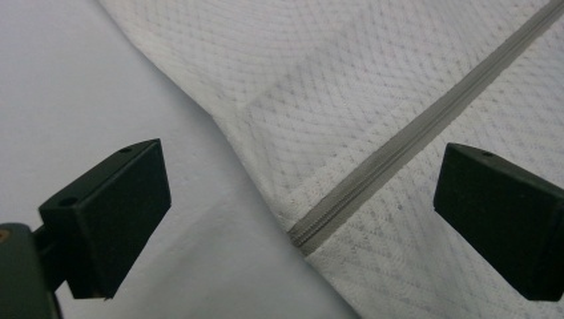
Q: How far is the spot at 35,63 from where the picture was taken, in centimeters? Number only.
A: 16.1
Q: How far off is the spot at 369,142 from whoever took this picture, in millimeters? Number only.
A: 138
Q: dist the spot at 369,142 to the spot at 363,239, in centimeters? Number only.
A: 4.6
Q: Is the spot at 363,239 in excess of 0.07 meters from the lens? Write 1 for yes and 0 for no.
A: 1
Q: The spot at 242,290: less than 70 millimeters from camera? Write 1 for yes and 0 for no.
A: 0
